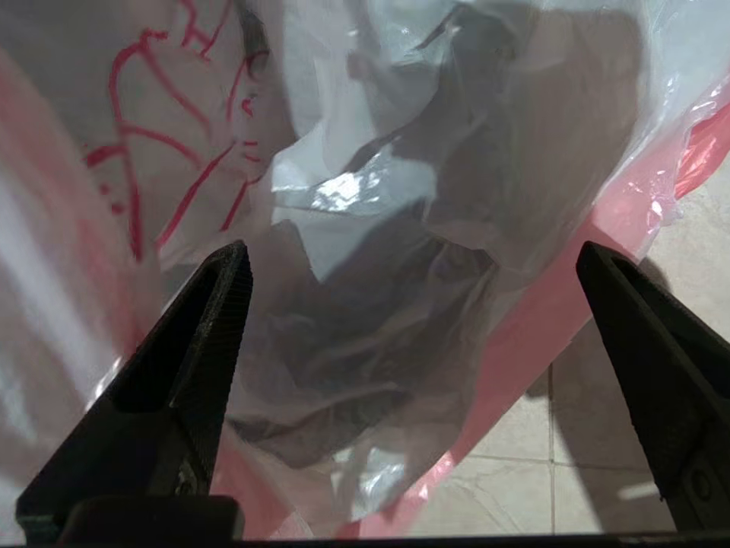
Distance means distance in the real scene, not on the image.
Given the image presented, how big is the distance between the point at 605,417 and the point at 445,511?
0.170 m

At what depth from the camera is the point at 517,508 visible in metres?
0.425

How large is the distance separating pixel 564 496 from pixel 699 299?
0.196 meters

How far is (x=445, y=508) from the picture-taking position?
0.448 metres

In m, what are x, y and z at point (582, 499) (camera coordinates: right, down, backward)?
(0.184, 0.191, -0.403)

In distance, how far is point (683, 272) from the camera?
13.78 inches

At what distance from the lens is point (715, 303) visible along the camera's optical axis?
1.137 feet

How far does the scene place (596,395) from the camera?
38.6cm

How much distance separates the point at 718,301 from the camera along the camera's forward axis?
1.135ft

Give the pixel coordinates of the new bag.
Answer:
(349, 152)

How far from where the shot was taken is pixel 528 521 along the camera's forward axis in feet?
1.383

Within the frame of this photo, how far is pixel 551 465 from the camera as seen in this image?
0.408 m

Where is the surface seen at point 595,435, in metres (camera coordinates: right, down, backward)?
(0.189, 0.132, -0.392)
